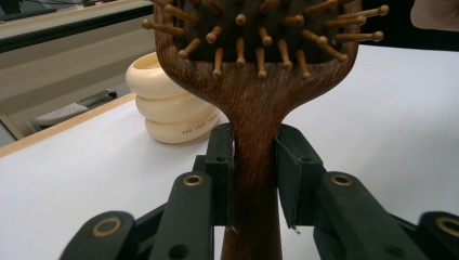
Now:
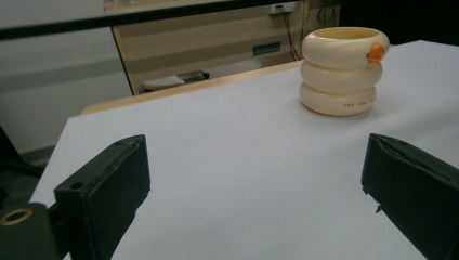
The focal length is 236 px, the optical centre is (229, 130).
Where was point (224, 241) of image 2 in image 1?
out of view
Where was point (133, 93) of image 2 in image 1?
[16, 138]
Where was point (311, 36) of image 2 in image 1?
[130, 67]
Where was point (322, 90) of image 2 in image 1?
[158, 121]
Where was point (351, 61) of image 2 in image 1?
[169, 90]
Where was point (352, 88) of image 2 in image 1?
[184, 114]
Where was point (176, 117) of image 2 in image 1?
[0, 189]
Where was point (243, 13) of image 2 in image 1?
[129, 25]
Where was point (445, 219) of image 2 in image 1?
on the gripper
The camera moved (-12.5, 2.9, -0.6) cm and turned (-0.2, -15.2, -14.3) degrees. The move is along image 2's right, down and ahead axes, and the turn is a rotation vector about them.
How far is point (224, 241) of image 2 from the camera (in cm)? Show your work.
In image 1: out of view, so can't triangulate
Depth ≈ 18.0 cm
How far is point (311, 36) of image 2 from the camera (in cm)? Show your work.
In image 1: (130, 67)
Lens distortion: small
With the camera's turn undone = (130, 67) rotated by (0.2, 15.2, 14.3) degrees = (214, 56)
Parallax in x = 214 - 311 = -97 px
Pixels from centre = 214 - 229 = -15 px
Depth = (focal length × move right - pixels from centre × move ahead) / parallax = (236 × (-12.5) - (-15) × (-0.6)) / (-97) = (-2950 - 9) / (-97) = -2959 / (-97) = 30.5 cm
